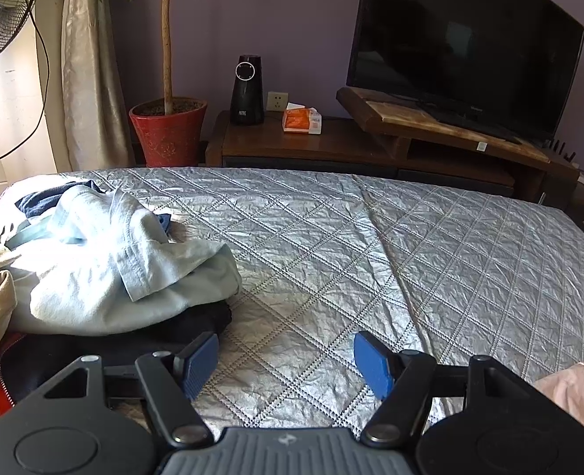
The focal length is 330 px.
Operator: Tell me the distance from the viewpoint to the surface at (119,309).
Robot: ~9.4 in
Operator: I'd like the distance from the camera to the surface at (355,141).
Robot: ~44.2 in
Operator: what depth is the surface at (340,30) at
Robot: ~45.6 in
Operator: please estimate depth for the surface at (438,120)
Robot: ~41.4 in
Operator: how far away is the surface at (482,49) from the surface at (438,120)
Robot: ~14.4 in
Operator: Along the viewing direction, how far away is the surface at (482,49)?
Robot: ~36.8 in
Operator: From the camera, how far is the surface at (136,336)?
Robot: ~9.5 in
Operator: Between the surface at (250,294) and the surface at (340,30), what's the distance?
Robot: ~49.3 in
